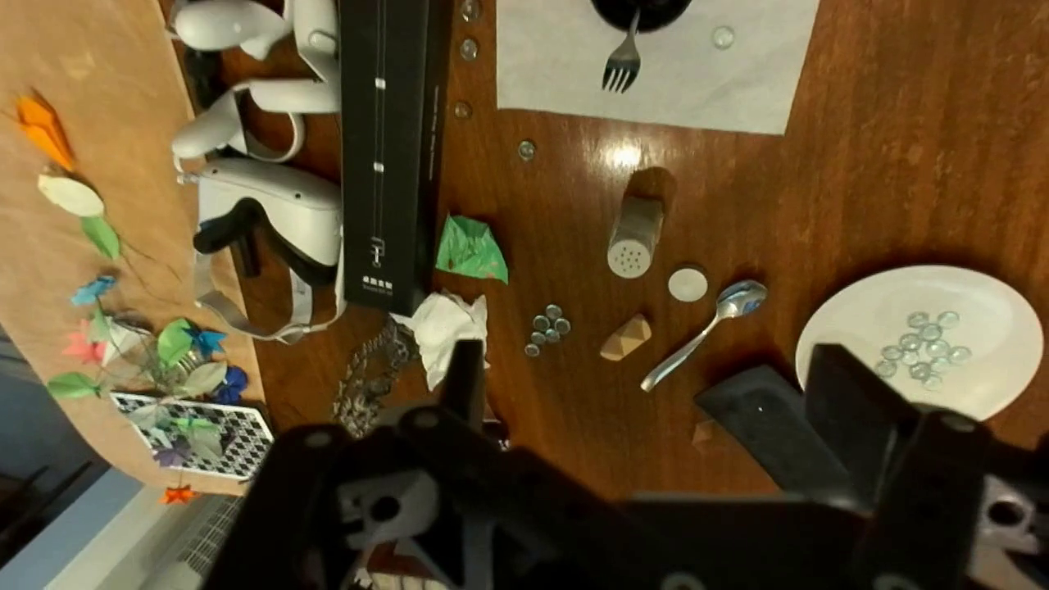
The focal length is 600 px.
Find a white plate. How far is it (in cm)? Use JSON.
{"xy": [861, 318], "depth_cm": 62.7}
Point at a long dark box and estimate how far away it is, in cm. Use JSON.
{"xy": [395, 31], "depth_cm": 53.4}
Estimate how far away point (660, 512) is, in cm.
9.3
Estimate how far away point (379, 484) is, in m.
0.111
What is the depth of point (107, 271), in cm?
87.4
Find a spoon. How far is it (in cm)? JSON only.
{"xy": [744, 293], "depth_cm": 63.7}
